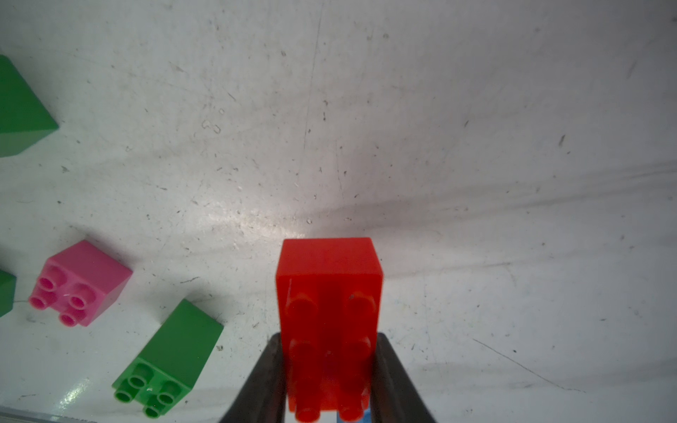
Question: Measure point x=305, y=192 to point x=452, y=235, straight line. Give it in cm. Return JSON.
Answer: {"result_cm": 8.1}

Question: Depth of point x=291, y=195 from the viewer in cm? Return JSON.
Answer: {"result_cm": 12.3}

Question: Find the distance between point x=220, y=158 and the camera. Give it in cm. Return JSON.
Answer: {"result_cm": 11.7}

